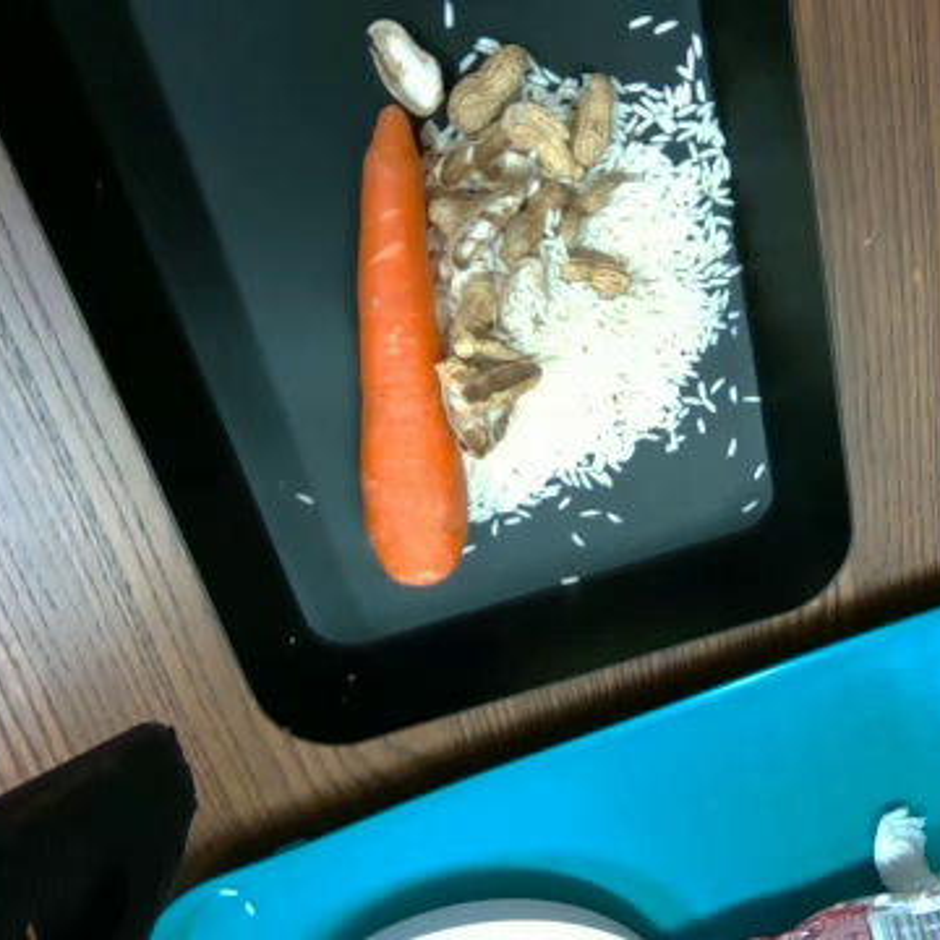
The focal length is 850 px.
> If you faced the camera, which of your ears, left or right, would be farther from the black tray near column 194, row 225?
left
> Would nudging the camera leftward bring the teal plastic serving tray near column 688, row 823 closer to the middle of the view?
no
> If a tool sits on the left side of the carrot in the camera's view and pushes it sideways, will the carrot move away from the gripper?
no
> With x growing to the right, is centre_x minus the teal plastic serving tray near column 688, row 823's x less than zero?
yes
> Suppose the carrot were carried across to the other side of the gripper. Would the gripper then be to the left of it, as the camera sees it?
yes
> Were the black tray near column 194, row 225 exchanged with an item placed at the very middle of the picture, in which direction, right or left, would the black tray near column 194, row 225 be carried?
right
